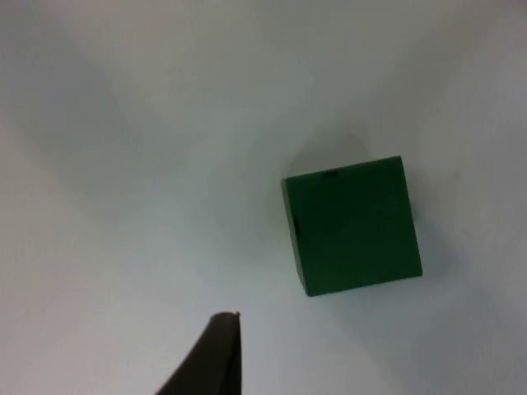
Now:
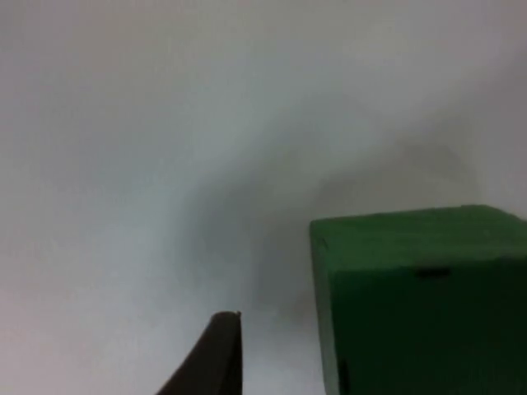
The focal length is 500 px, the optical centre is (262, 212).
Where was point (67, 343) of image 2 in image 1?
[150, 266]
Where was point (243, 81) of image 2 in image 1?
[239, 107]
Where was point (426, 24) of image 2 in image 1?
[334, 68]
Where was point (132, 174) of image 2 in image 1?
[182, 163]
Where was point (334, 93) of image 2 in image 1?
[289, 109]
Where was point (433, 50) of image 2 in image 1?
[340, 82]
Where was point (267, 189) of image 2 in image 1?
[258, 165]
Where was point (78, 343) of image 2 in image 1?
[156, 266]
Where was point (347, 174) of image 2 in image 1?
[301, 153]
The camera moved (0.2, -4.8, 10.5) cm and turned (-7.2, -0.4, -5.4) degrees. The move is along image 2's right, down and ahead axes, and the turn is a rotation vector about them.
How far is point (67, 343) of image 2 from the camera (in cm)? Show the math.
In image 1: (150, 266)
Lens distortion: small
Without the rotation = (150, 266) rotated by (7.2, 0.4, 5.4) degrees = (153, 192)
Disparity in y = 192 - 343 = -151 px
Pixels from centre = 192 - 212 = -20 px
Depth = (focal length * move down - pixels from centre * move ahead) / disparity = (500 * (-4.8) - (-20) * 10.5) / (-151) = (-2400 - (-210)) / (-151) = -2190 / (-151) = 14.5 cm
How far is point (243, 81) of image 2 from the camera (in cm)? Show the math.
In image 1: (239, 107)
Lens distortion: small
Without the rotation = (239, 107) rotated by (7.2, 0.4, 5.4) degrees = (255, 38)
Disparity in y = 38 - 81 = -43 px
Pixels from centre = 38 - 212 = -174 px
Depth = (focal length * move down - pixels from centre * move ahead) / disparity = (500 * (-4.8) - (-174) * 10.5) / (-43) = (-2400 - (-1827)) / (-43) = -573 / (-43) = 13.3 cm
